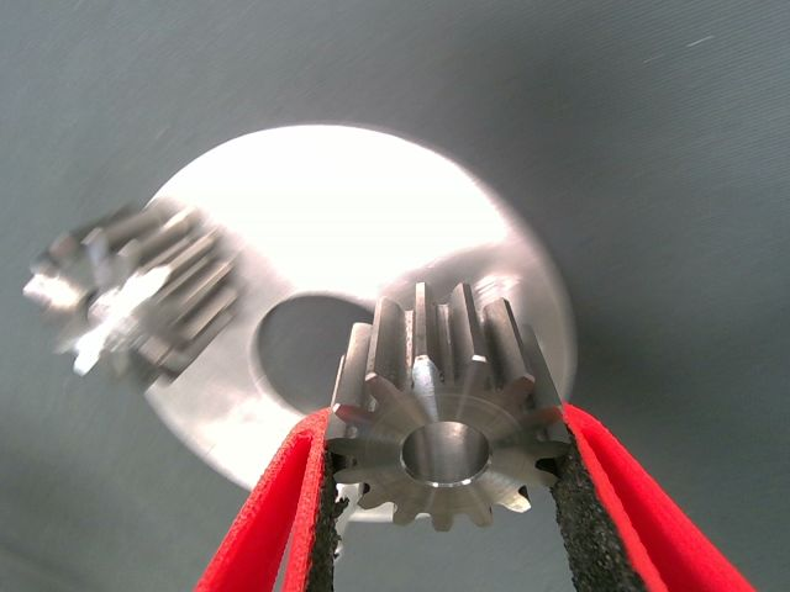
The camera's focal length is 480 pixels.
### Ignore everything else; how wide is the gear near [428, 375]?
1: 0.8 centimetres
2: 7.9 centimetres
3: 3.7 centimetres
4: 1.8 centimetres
3: 3.7 centimetres

